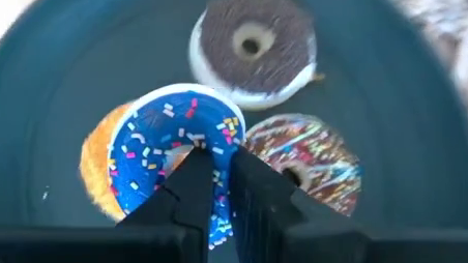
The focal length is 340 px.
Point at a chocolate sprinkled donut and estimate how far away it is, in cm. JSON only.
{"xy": [253, 40], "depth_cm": 13.2}
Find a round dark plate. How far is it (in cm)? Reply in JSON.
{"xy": [91, 48], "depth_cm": 14.9}
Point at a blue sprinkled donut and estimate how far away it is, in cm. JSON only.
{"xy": [183, 115], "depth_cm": 10.1}
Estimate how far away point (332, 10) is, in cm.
13.2
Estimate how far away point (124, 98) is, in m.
0.151
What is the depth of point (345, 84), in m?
0.136
